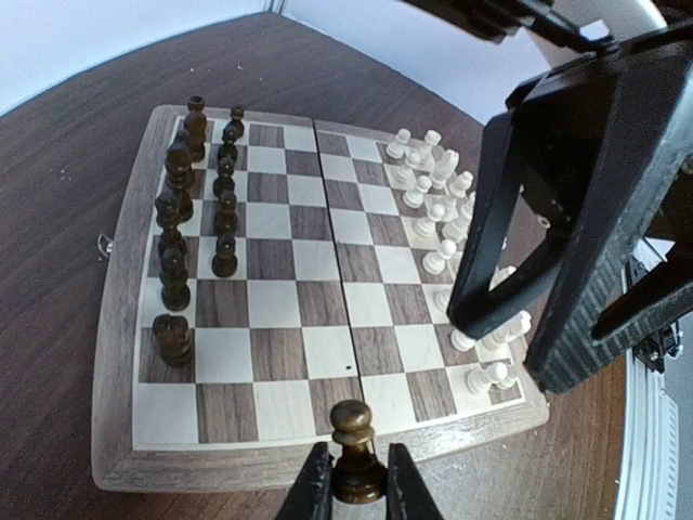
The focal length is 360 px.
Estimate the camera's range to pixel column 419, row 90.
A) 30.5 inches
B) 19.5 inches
B
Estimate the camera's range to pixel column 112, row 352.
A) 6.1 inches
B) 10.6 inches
A
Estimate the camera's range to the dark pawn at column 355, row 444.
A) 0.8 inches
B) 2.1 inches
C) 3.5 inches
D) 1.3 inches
C
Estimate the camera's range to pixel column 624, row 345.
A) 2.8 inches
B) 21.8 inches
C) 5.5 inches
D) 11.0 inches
A
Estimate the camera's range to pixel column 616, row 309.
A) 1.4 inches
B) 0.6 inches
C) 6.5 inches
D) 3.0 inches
D
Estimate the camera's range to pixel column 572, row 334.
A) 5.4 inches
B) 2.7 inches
B
